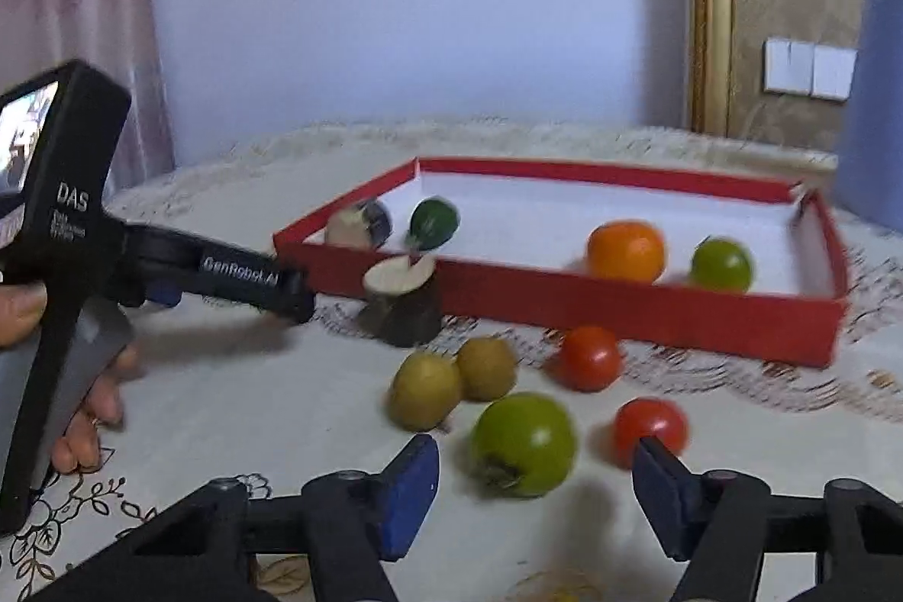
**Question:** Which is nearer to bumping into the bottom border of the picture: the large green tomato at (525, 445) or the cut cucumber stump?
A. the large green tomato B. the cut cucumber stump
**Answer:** A.

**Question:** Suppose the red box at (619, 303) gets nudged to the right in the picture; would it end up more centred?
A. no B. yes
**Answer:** A.

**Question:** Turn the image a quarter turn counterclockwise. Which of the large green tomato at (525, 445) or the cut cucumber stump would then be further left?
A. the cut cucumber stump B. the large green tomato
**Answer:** A.

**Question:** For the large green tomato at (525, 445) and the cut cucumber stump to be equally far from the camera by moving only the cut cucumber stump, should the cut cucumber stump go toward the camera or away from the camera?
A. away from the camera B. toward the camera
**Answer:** B.

